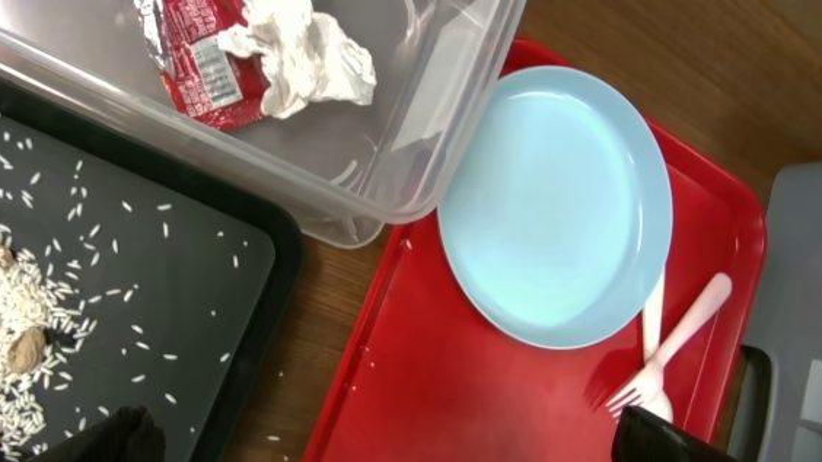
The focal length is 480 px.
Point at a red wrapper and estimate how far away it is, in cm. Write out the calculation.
Pixel: (217, 86)
Edge pixels: (174, 64), (258, 64)
Apparent size = 258 - 174 = 84 px
Physical size: about 4.2 cm
Distance = focal length * physical size / apparent size = 480 * 4.2 / 84 = 24.0 cm
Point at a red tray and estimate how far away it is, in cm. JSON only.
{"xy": [464, 435], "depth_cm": 30.6}
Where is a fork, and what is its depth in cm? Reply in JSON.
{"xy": [642, 388], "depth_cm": 32.8}
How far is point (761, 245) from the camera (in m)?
0.38
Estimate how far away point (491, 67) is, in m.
0.20
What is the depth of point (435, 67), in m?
0.26
